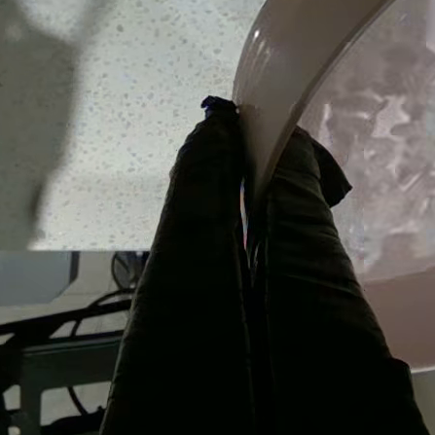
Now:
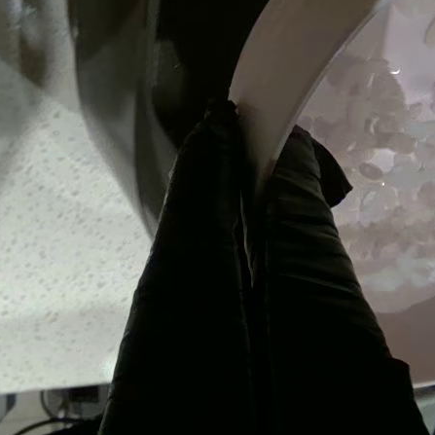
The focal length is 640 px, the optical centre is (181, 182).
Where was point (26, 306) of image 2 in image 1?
[151, 165]
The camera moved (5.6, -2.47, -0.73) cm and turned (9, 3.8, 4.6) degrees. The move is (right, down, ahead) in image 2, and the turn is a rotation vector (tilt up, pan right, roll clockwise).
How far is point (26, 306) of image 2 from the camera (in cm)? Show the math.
Match in image 1: (151, 165)
Lens distortion: small
Without the rotation = (151, 165) rotated by (-9, -3.8, -4.6) degrees = (111, 270)
Disparity in x = 111 - 26 = 85 px
Pixels from centre = 111 - 181 = -70 px
Depth = (focal length * move right - pixels from centre * move ahead) / disparity = (640 * 5.6 - (-70) * (-0.73)) / 85 = (3584 - 51.1) / 85 = 3532.9 / 85 = 41.6 cm
